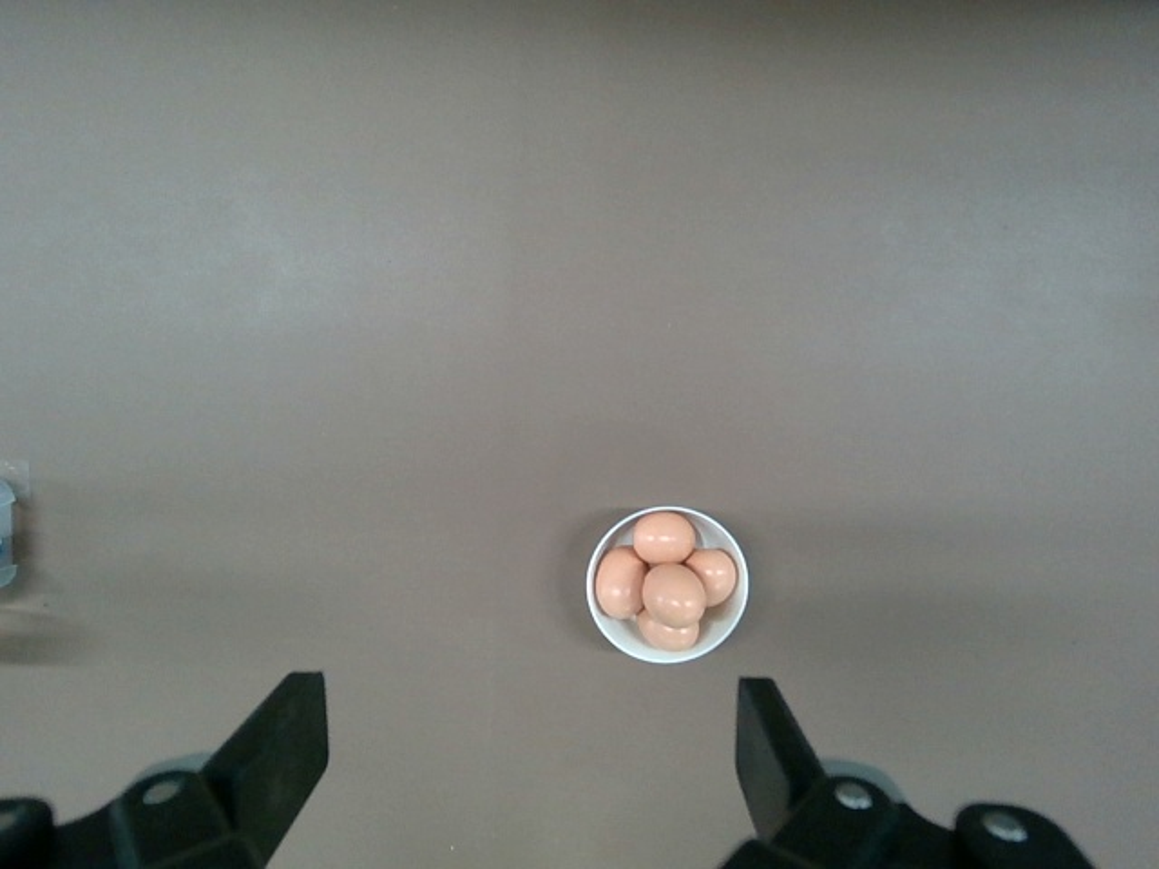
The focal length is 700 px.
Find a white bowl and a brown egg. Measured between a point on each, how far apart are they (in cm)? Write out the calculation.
White bowl: pixel (718, 623), depth ≈ 53.1 cm
Brown egg: pixel (710, 565), depth ≈ 52.0 cm
Gap across the image ≈ 4.7 cm
Depth gap = 53.1 - 52.0 = 1.1 cm
Distance = √(gap across the image² + depth gap²) = √(4.7² + 1.1²) = 4.8 cm
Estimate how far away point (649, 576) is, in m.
0.507
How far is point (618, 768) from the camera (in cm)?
58.1
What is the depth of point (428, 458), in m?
0.553
